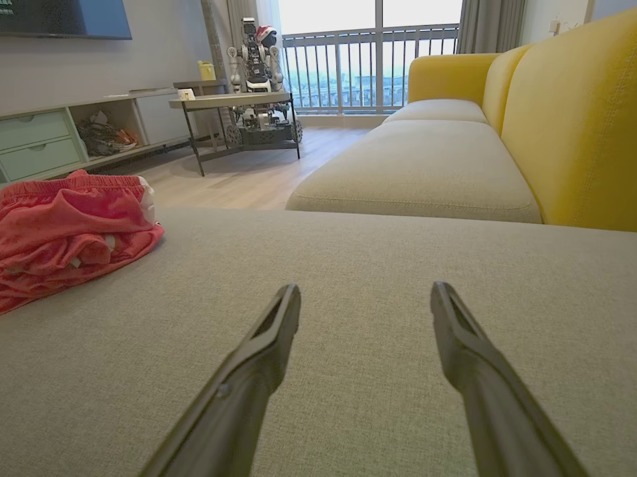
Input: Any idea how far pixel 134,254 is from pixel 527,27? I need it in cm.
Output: 346.4 cm
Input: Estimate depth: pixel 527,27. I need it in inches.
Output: 103.7 in
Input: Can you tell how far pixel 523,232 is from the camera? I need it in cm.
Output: 40.6 cm
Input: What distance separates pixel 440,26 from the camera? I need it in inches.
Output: 135.1 in
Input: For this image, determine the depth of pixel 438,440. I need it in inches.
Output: 7.2 in
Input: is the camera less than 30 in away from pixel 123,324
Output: yes
